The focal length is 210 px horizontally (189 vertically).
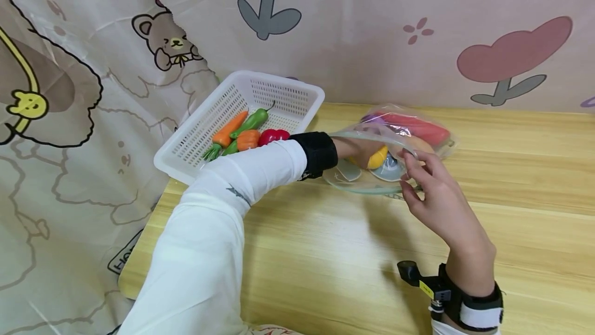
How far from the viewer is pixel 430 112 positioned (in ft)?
1.806

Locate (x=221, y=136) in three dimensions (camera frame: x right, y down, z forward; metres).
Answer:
(-0.186, -0.088, 0.543)

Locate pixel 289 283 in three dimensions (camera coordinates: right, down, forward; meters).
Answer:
(-0.010, 0.239, 0.399)

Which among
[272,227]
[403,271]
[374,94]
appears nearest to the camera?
[403,271]

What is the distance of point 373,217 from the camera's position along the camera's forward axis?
17.40 inches

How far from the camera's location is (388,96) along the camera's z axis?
20.51 inches

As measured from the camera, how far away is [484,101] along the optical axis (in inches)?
20.04

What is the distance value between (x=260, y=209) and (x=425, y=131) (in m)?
0.397

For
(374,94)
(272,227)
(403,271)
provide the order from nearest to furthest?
(403,271)
(272,227)
(374,94)

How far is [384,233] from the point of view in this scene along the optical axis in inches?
16.76

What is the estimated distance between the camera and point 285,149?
10.84 inches

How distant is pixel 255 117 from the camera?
0.560 metres

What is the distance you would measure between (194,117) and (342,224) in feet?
1.405

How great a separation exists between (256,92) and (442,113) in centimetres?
49.7

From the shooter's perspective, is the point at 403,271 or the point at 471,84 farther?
the point at 471,84

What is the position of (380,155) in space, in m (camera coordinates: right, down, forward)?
(0.184, -0.029, 0.453)

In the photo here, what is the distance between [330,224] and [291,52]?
1.358 ft

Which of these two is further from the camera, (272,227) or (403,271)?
(272,227)

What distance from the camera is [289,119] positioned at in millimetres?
580

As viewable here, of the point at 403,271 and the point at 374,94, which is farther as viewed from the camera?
the point at 374,94

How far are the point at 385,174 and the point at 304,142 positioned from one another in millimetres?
275

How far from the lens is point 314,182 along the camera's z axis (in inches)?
19.62

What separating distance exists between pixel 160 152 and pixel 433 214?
0.507 metres
